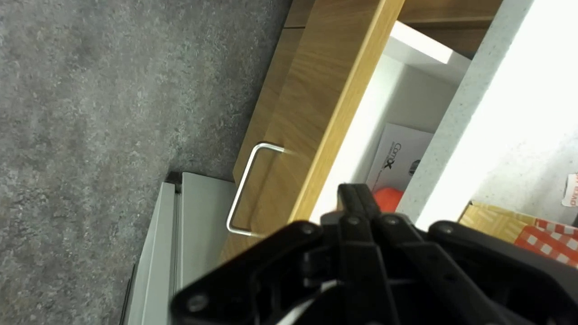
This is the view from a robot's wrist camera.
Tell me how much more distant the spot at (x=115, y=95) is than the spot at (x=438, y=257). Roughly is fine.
86 cm

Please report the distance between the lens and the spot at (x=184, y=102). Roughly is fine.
101 cm

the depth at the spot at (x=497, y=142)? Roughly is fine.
26 cm

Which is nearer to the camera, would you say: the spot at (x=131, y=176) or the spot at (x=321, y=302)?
the spot at (x=321, y=302)

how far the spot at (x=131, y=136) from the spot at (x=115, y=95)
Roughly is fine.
13 cm

